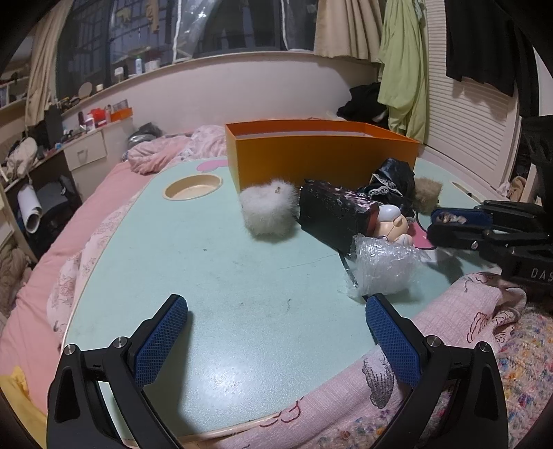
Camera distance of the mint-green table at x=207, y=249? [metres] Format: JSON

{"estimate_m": 0.168}

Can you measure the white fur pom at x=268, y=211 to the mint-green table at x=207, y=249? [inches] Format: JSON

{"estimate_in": 2.3}

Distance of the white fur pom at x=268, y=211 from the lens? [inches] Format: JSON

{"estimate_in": 6.5}

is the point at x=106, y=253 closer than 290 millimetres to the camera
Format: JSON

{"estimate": true}

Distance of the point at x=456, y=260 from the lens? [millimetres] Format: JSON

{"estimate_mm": 141}

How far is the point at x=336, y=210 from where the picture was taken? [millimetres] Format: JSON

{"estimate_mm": 149}

